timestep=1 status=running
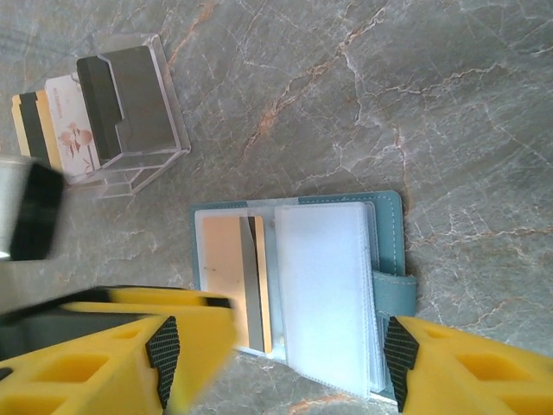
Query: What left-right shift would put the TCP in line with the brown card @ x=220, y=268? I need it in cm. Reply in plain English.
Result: Probably 4cm left.
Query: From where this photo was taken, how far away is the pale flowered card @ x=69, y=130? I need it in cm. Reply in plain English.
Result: Close to 27cm.
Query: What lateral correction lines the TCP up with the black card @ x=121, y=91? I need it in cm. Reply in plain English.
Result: That's 12cm left.
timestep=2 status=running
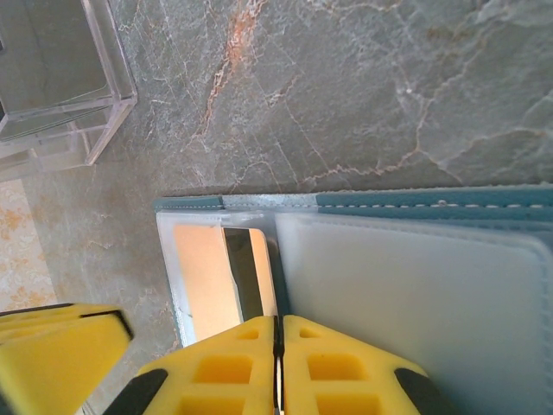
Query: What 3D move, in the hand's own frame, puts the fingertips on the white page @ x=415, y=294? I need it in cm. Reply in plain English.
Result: Estimate: 3cm right, 3cm up and 1cm back.
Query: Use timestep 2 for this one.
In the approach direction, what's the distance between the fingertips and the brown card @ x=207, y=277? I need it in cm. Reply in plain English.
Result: About 4cm.
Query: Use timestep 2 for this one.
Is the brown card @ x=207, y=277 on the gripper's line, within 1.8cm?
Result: Nope
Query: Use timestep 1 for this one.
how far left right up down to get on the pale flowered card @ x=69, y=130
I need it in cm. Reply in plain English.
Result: Approximately 17cm left and 1cm up.
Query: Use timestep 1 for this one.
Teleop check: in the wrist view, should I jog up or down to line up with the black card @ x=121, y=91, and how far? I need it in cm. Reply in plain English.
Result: Nudge it 4cm up.
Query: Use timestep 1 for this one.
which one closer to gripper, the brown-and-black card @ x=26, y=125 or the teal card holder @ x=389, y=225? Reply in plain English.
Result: It would be the teal card holder.
